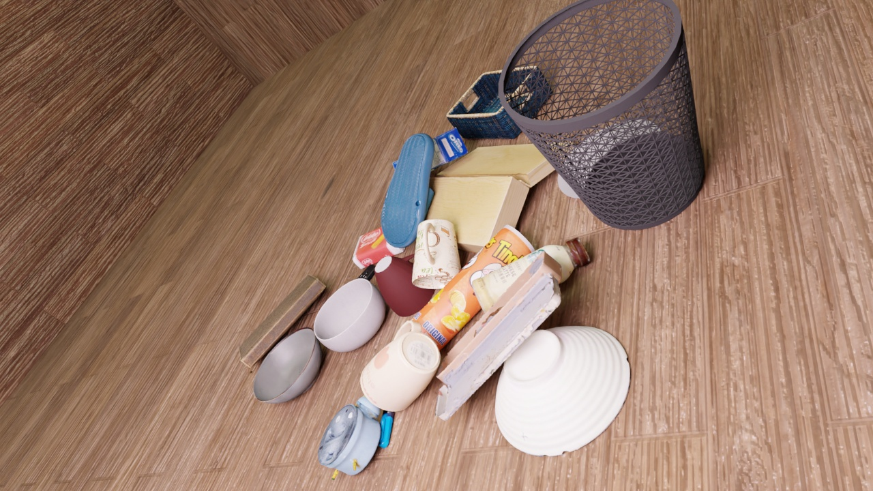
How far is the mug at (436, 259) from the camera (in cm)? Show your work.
Edges: (436, 219), (436, 290)
Physical size parallel to the image plane ≈ 11.3 cm
Apparent size = 290 - 219 = 71 px
Focal length ≈ 630 px
Depth = focal length × physical size / apparent size = 630 × 11.3 / 71 = 100.3 cm
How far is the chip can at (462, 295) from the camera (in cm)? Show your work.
Edges: (426, 333), (523, 236)
Physical size parallel to the image plane ≈ 20.7 cm
Apparent size = √((523 - 426)² + (333 - 236)²) = 137 px
Depth = focal length × physical size / apparent size = 630 × 20.7 / 137 = 95.2 cm
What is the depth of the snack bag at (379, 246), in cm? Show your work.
Edges: (357, 266), (404, 247)
Physical size parallel to the image plane ≈ 10.1 cm
Apparent size = √((404 - 357)² + (266 - 247)²) = 51 px
Depth = focal length × physical size / apparent size = 630 × 10.1 / 51 = 124.8 cm
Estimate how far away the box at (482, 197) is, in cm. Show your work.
Edges: (427, 218), (536, 147)
Physical size parallel to the image plane ≈ 23.2 cm
Apparent size = √((536 - 427)² + (218 - 147)²) = 130 px
Depth = focal length × physical size / apparent size = 630 × 23.2 / 130 = 112.4 cm
